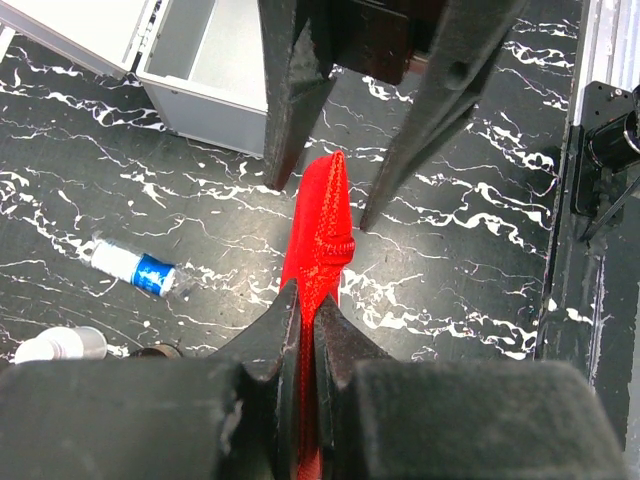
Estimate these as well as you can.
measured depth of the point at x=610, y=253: 19.9 in
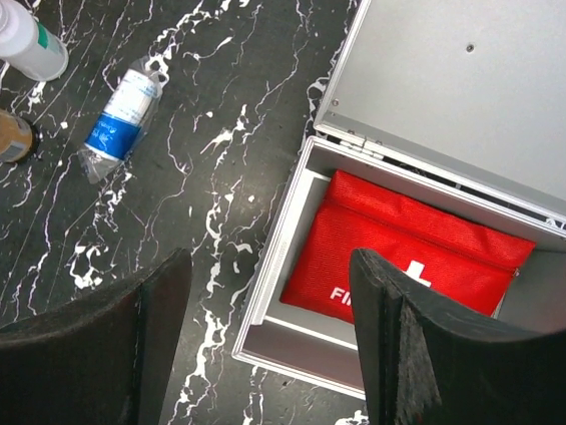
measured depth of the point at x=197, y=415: 14.8 in
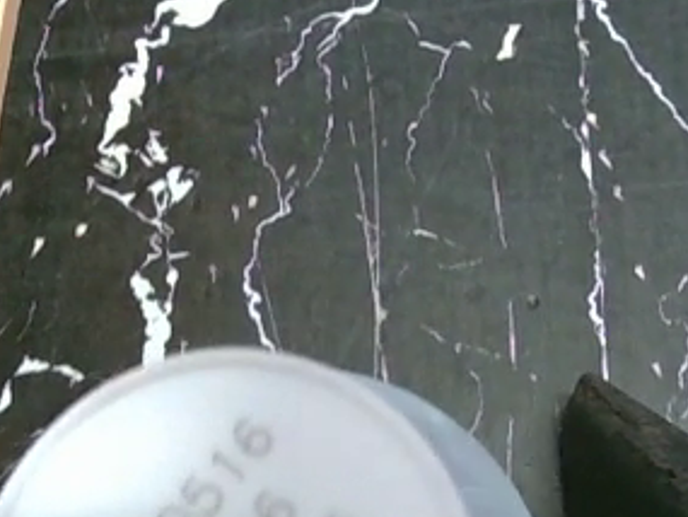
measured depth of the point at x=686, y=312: 6.2 in
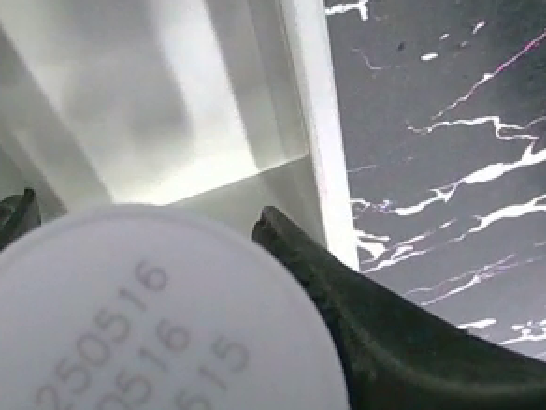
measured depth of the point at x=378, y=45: 7.0 in
